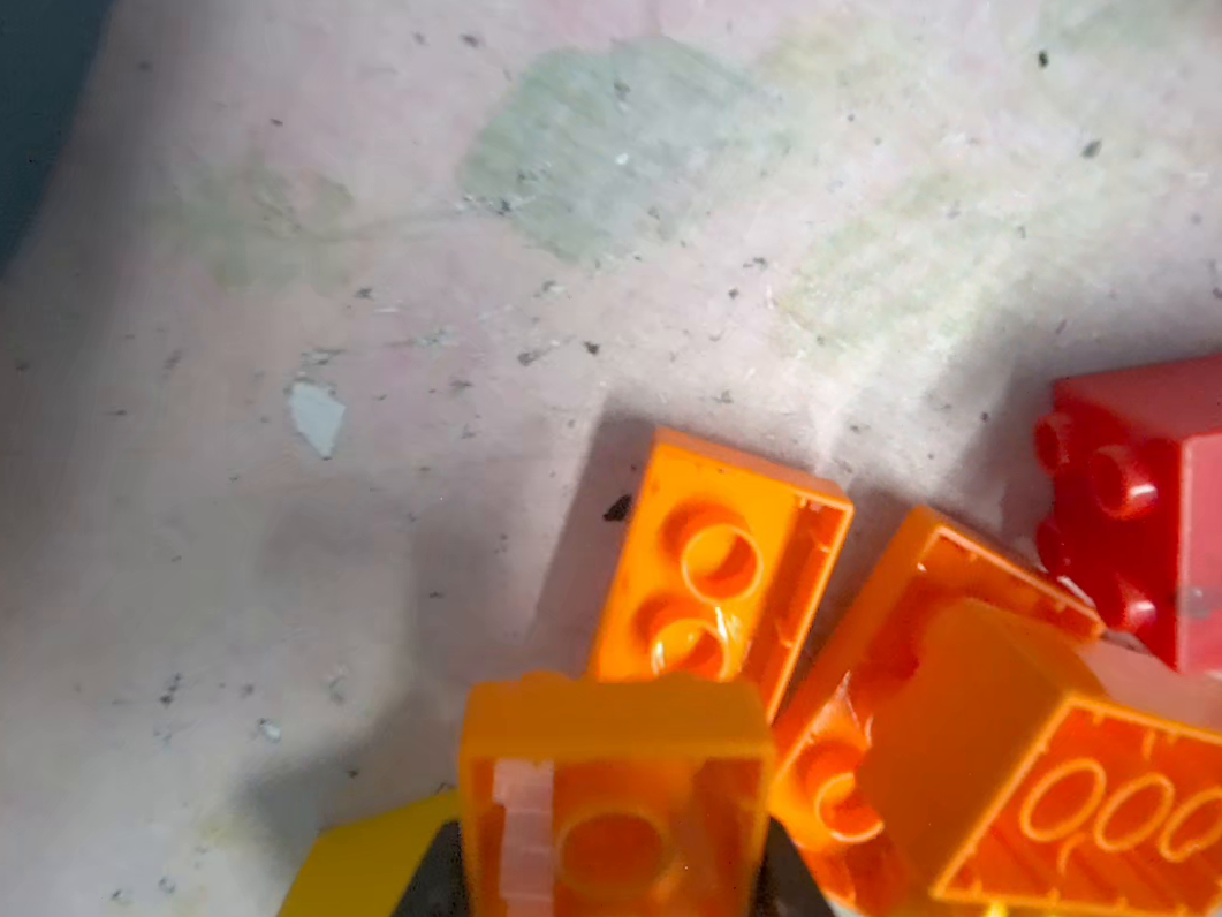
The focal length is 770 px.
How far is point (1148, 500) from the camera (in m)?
0.10
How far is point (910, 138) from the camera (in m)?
0.11
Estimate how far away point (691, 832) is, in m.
0.07
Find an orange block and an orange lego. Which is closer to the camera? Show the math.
Orange block: pixel (1074, 779), depth ≈ 10.6 cm
Orange lego: pixel (575, 759), depth ≈ 6.9 cm
Compare the depths: 6.9 < 10.6
Closer: orange lego
